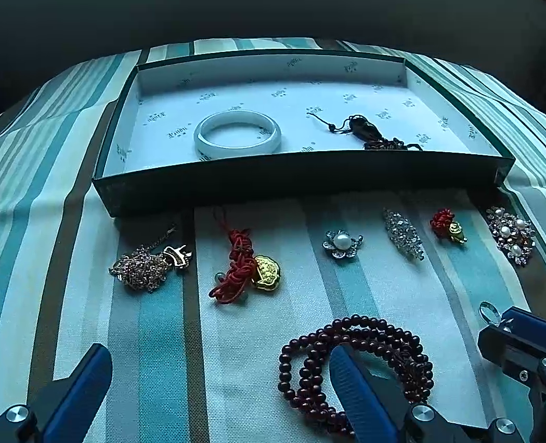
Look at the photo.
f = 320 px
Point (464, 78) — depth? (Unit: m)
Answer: 0.519 m
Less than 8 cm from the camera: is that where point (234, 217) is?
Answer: No
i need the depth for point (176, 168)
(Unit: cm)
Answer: 17.4 cm
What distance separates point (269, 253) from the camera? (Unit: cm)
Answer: 18.2 cm
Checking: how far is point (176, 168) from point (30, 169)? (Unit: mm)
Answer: 183 mm
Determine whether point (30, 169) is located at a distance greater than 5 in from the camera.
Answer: Yes
